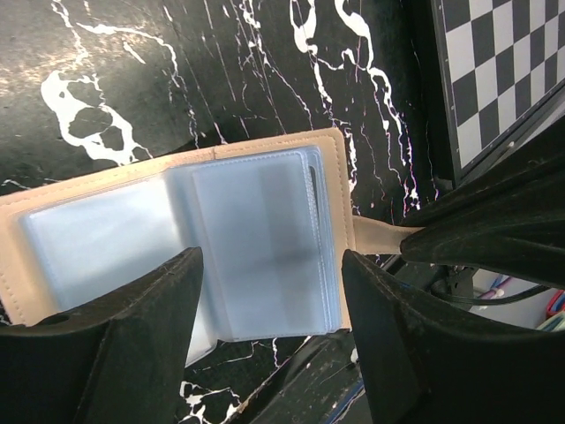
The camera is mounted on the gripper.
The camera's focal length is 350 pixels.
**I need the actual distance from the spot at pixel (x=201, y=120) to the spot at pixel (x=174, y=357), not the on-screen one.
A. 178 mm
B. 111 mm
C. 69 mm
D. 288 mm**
B

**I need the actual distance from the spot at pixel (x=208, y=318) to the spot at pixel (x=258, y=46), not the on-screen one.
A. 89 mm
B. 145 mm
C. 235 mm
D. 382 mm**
B

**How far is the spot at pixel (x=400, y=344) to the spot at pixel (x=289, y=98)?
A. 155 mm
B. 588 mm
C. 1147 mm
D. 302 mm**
A

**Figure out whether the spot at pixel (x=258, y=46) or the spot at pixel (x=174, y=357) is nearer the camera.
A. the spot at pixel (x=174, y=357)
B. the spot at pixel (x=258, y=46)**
A

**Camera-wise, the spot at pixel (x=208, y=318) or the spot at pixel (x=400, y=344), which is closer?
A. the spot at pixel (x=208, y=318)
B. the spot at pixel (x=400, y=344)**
B

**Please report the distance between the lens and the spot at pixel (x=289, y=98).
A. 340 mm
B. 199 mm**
B

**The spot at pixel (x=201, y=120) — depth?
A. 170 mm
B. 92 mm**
A

